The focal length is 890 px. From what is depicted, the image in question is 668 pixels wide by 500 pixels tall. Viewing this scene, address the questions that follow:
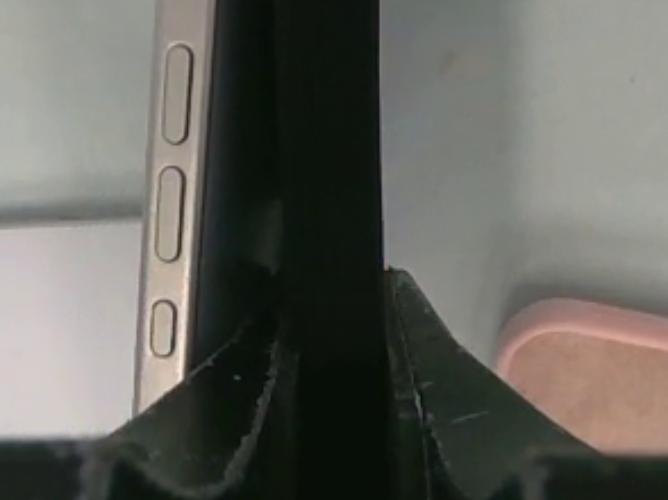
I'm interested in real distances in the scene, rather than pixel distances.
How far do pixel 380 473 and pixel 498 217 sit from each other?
3.32 inches

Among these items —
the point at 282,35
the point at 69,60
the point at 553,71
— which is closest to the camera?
the point at 282,35

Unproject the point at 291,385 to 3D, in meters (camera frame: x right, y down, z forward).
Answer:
(-0.005, 0.015, 0.103)

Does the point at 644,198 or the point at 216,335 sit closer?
the point at 216,335

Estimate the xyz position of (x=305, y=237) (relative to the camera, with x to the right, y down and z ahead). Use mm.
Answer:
(-3, -2, 106)

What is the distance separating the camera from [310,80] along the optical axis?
102 millimetres

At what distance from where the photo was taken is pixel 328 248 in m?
0.106

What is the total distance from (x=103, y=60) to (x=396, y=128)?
68 mm

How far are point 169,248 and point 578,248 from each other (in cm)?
10.2

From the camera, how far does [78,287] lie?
21.6 centimetres

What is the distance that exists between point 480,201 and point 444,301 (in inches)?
0.94

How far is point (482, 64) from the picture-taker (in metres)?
0.176

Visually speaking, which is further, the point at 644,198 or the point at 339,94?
the point at 644,198

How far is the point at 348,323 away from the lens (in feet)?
0.355

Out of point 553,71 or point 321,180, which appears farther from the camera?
point 553,71

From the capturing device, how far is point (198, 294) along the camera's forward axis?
0.361ft

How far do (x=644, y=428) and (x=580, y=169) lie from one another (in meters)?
0.056

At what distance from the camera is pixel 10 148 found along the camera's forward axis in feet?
0.693

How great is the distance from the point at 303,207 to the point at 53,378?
5.62 inches

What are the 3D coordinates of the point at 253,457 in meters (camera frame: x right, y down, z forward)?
(-0.007, 0.017, 0.076)

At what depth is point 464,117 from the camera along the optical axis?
0.180 metres

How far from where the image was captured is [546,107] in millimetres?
175

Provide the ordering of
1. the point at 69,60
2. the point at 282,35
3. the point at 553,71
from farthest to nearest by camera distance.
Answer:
1. the point at 69,60
2. the point at 553,71
3. the point at 282,35
